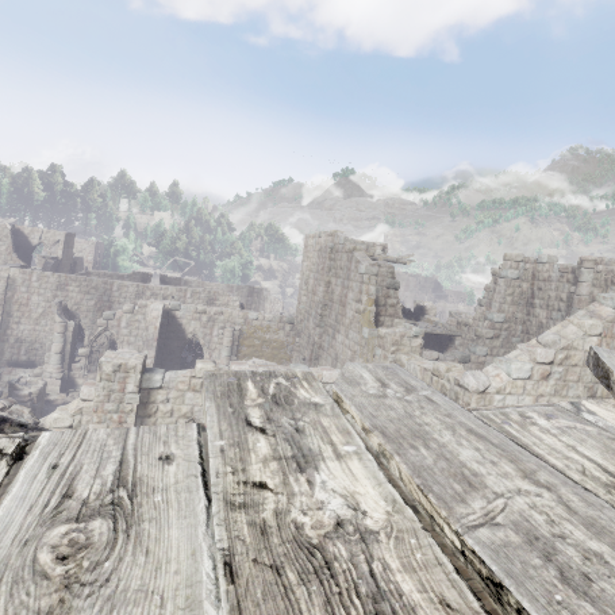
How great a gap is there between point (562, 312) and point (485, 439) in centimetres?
2220

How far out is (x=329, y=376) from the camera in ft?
53.5

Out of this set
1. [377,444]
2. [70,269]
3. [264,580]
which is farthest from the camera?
[70,269]

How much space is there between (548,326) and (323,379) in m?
12.6

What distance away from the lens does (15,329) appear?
96.8 feet

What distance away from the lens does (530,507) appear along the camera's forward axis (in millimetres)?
1310

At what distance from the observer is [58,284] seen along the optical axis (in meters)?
29.8

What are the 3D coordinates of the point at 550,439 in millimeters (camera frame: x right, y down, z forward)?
(1043, 561, 1878)

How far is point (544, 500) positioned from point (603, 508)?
0.56ft

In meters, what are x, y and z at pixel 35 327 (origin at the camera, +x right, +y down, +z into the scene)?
(-18.32, 1.27, 29.83)

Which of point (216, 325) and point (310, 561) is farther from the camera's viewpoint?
point (216, 325)

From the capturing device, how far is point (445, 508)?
127cm

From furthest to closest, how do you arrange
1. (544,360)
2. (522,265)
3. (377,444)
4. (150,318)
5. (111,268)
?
(111,268), (150,318), (522,265), (544,360), (377,444)

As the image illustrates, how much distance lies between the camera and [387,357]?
16.7m

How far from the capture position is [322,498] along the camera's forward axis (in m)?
1.35

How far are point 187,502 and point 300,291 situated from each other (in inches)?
1156

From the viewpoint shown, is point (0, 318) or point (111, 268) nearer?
point (0, 318)

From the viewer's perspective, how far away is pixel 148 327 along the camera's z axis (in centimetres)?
2569

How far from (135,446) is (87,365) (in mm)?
29286

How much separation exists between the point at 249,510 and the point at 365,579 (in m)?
0.38

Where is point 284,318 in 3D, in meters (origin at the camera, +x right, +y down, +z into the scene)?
(-1.56, 0.67, 30.34)

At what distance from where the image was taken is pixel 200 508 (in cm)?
130

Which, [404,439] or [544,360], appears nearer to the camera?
[404,439]
